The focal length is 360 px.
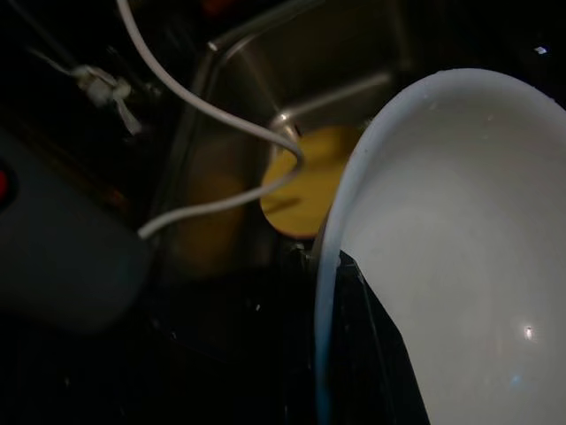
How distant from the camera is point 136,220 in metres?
0.422

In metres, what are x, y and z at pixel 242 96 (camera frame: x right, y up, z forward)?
(-0.079, 0.203, 0.657)

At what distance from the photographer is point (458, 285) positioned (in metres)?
0.141

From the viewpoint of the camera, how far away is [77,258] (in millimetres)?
282

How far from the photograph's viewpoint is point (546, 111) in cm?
11.7

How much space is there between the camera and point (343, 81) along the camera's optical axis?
2.264 ft

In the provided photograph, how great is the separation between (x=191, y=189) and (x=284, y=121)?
0.314 meters

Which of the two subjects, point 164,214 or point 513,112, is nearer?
point 513,112

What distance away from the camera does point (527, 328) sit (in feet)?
0.461

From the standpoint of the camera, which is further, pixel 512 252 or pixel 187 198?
pixel 187 198

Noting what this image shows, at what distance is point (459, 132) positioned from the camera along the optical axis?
0.127 metres

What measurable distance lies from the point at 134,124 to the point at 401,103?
1.489 feet

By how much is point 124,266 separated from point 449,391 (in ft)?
0.925

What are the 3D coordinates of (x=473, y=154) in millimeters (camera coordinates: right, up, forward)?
(71, 20, 136)

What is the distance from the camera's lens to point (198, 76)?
0.590m

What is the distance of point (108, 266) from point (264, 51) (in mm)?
493

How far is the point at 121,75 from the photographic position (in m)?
0.559

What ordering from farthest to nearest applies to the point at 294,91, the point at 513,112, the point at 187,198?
1. the point at 294,91
2. the point at 187,198
3. the point at 513,112

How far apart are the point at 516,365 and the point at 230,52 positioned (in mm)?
627

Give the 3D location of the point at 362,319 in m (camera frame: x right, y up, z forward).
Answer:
(0.015, -0.022, 0.071)

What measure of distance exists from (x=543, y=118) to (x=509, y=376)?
9.5 cm

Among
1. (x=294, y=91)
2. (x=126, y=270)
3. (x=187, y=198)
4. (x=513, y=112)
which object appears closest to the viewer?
(x=513, y=112)

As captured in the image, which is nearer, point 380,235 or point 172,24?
point 380,235
